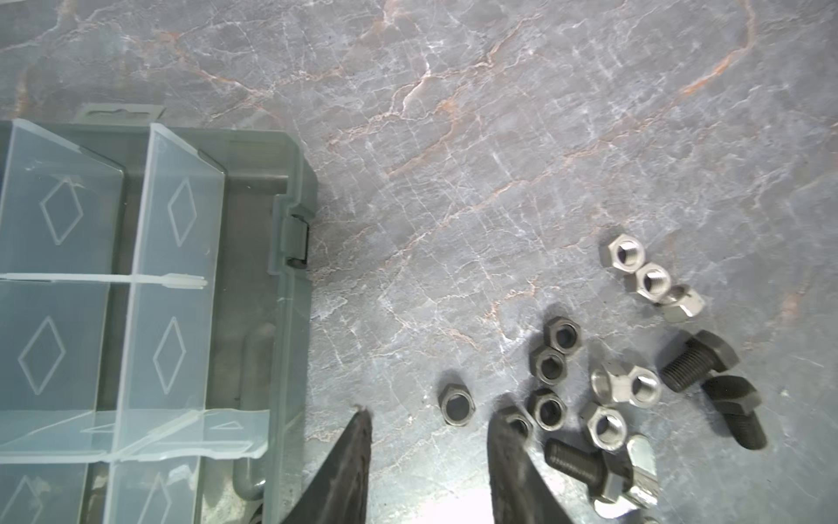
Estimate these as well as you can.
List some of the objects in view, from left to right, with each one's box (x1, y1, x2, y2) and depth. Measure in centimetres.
black hex bolt: [544, 439, 628, 501], 16.9 cm
silver hex nut: [580, 402, 627, 451], 18.9 cm
silver hex nut: [600, 234, 646, 274], 20.1 cm
silver hex nut: [627, 262, 672, 303], 20.1 cm
silver hex nut: [659, 284, 706, 323], 18.2 cm
black hex bolt: [660, 330, 740, 392], 18.5 cm
black hex bolt: [701, 376, 768, 450], 17.9 cm

